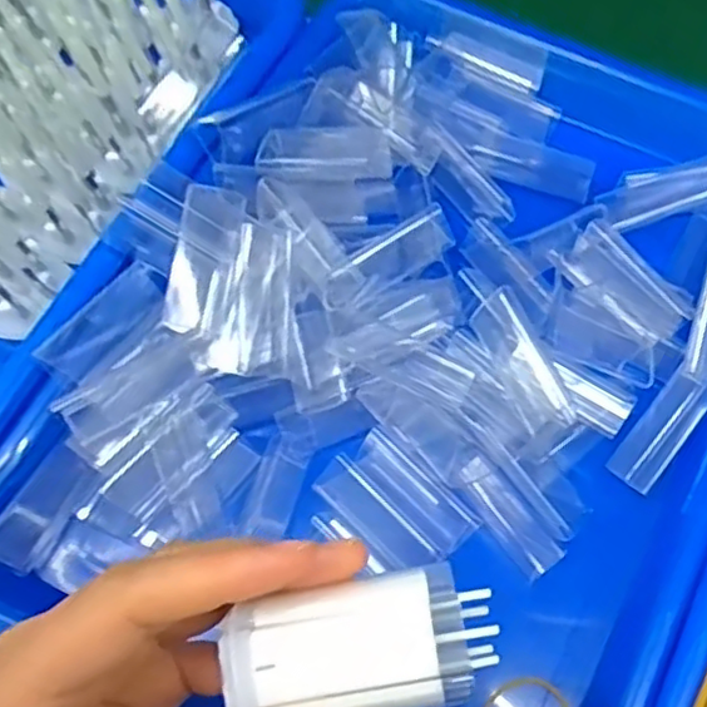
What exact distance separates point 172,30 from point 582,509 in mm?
278

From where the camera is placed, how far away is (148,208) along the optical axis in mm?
342

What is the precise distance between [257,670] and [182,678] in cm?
5.3

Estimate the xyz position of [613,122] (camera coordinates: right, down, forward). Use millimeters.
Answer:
(128, -108, 375)

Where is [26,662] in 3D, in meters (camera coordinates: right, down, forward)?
(-0.072, 0.071, 0.175)

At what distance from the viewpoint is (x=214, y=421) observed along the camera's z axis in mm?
300

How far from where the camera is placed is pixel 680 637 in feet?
0.75

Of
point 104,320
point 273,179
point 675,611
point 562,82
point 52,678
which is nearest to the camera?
point 52,678

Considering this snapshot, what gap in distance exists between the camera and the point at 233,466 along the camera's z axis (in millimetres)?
299

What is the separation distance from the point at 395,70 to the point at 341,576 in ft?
0.82

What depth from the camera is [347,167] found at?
1.158 ft

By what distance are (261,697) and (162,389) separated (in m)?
0.14

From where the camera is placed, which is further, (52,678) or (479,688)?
(479,688)

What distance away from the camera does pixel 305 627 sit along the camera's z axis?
0.614 feet

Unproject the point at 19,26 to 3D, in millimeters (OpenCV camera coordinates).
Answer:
(-140, -136, 414)

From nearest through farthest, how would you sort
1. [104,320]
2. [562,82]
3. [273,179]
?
[104,320], [273,179], [562,82]

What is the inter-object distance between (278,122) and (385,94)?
0.05 metres

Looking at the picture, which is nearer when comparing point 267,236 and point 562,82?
point 267,236

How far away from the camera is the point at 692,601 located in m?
0.23

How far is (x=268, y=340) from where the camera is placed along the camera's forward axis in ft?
1.04

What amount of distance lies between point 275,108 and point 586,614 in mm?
247

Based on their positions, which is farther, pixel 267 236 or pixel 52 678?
pixel 267 236

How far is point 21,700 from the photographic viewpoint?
0.566ft
